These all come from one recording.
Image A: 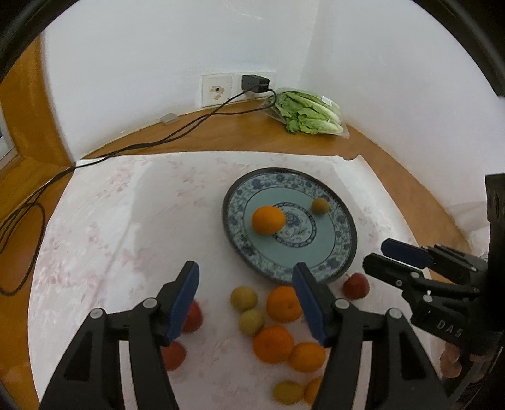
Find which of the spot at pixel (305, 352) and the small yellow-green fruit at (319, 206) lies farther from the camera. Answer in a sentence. Comparing the small yellow-green fruit at (319, 206) and the spot at pixel (305, 352), the more distant object is the small yellow-green fruit at (319, 206).
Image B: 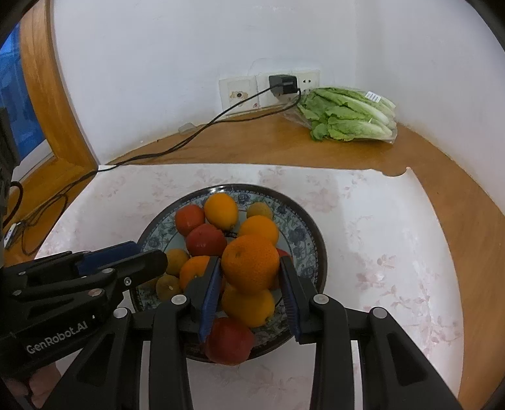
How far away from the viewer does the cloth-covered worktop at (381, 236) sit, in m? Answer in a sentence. The camera sees the cloth-covered worktop at (381, 236) at a depth of 0.171 meters.
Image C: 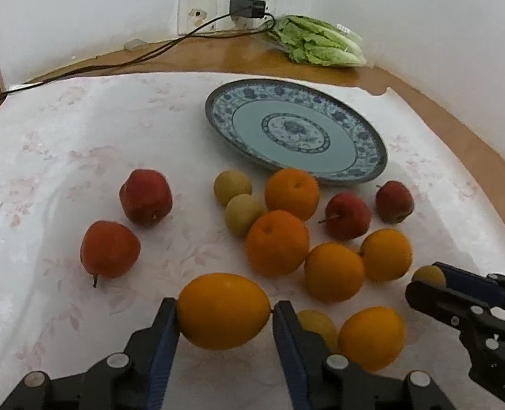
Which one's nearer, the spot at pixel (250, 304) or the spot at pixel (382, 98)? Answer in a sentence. Measured from the camera, the closer of the spot at pixel (250, 304) and the spot at pixel (382, 98) is the spot at pixel (250, 304).
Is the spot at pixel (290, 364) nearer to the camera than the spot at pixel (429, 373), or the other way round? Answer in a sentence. Between the spot at pixel (429, 373) and the spot at pixel (290, 364), the one that comes first in depth is the spot at pixel (290, 364).
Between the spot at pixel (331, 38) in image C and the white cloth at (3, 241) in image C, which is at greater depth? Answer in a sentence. Between the spot at pixel (331, 38) in image C and the white cloth at (3, 241) in image C, the one lying at greater depth is the spot at pixel (331, 38) in image C.
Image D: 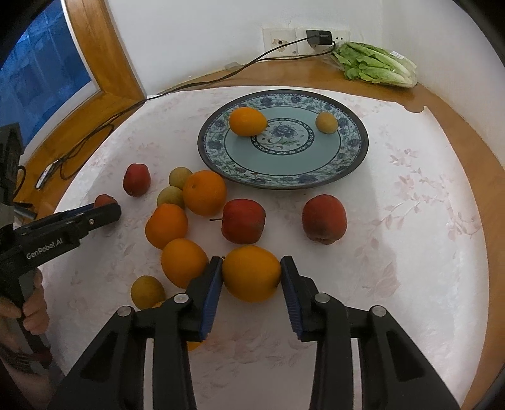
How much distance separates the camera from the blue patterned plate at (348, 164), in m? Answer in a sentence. From where the picture was taken, the blue patterned plate at (348, 164) is about 0.151 meters away.
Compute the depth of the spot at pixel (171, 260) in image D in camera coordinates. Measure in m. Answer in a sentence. The spot at pixel (171, 260) in image D sits 0.112 meters from the camera.
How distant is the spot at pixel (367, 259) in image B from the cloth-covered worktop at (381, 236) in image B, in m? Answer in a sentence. The real-world distance between the cloth-covered worktop at (381, 236) in image B and the spot at pixel (367, 259) in image B is approximately 0.035 meters.
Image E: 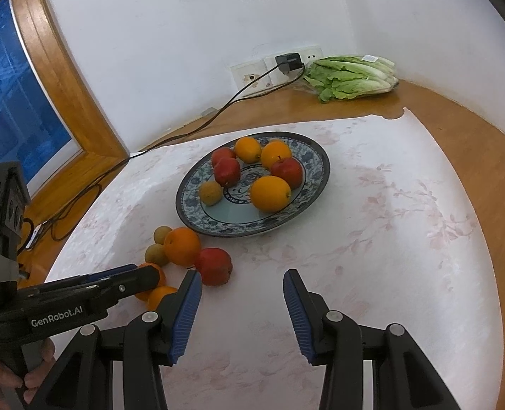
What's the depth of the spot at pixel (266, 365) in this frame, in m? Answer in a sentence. Relative to the camera, the spot at pixel (266, 365) sits at a depth of 0.117 meters.
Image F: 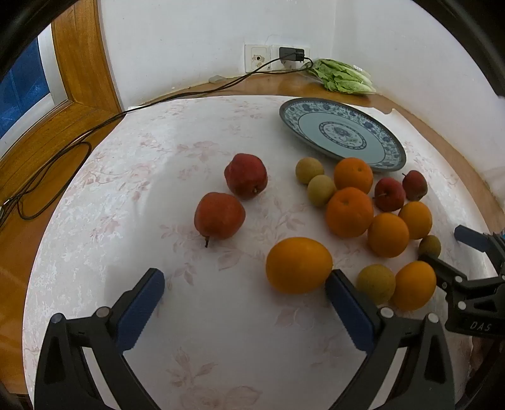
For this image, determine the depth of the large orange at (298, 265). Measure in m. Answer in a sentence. The camera is separated from the large orange at (298, 265) by 0.088 meters.
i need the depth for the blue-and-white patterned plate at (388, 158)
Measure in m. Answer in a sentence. The camera is separated from the blue-and-white patterned plate at (388, 158) by 0.183 meters.
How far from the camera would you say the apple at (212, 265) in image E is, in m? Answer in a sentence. Looking through the camera, the apple at (212, 265) in image E is about 0.158 meters away.
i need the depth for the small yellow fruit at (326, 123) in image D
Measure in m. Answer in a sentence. The range from the camera to the small yellow fruit at (326, 123) in image D is 0.174 meters.
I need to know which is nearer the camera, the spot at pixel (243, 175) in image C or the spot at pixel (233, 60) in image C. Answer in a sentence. Looking at the spot at pixel (243, 175) in image C and the spot at pixel (233, 60) in image C, the camera sits closer to the spot at pixel (243, 175) in image C.
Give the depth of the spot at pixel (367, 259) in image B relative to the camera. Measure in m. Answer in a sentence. The spot at pixel (367, 259) in image B lies at roughly 0.157 meters from the camera.
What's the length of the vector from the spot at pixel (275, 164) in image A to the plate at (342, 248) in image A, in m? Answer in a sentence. Measured point to point, the spot at pixel (275, 164) in image A and the plate at (342, 248) in image A are 0.177 meters apart.
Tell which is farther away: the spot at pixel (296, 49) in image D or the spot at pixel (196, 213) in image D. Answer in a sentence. Of the spot at pixel (296, 49) in image D and the spot at pixel (196, 213) in image D, the camera is farther from the spot at pixel (296, 49) in image D.
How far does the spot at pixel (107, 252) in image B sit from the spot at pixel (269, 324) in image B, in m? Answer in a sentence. The distance separating the spot at pixel (269, 324) in image B and the spot at pixel (107, 252) in image B is roughly 0.132 meters.
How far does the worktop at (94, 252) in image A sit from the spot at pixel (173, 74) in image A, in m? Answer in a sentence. Between the spot at pixel (173, 74) in image A and the worktop at (94, 252) in image A, the distance is 0.372 meters.
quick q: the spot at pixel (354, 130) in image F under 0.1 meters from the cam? No
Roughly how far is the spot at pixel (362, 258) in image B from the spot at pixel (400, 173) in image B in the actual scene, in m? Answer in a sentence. The Euclidean distance from the spot at pixel (362, 258) in image B to the spot at pixel (400, 173) in image B measures 0.190 meters.
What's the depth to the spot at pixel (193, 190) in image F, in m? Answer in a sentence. The photo places the spot at pixel (193, 190) in image F at a depth of 0.157 meters.
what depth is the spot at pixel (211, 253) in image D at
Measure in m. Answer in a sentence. The z-distance from the camera to the spot at pixel (211, 253) in image D is 0.140 meters.
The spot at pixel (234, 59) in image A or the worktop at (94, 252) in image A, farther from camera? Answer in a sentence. Of the spot at pixel (234, 59) in image A and the worktop at (94, 252) in image A, the camera is farther from the spot at pixel (234, 59) in image A.
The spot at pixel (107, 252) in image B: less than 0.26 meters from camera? Yes
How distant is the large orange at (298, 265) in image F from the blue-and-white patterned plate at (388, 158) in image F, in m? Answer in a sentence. The blue-and-white patterned plate at (388, 158) in image F and the large orange at (298, 265) in image F sit about 0.203 meters from each other.
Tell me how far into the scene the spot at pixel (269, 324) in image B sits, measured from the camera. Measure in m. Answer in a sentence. In camera coordinates, the spot at pixel (269, 324) in image B has a depth of 0.126 meters.
